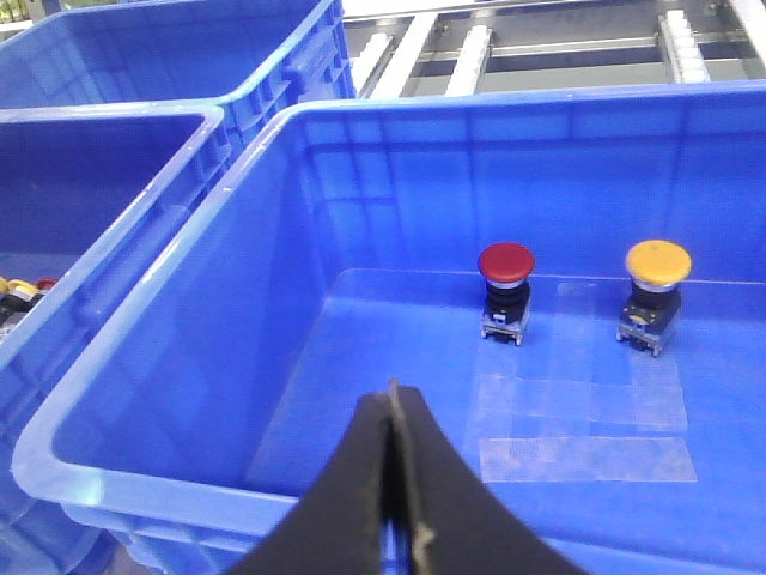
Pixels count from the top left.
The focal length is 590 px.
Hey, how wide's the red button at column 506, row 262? 3.7 cm
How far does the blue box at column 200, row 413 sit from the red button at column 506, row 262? 22.1 cm
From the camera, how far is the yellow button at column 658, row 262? 37.8 cm
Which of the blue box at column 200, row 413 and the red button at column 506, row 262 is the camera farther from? The red button
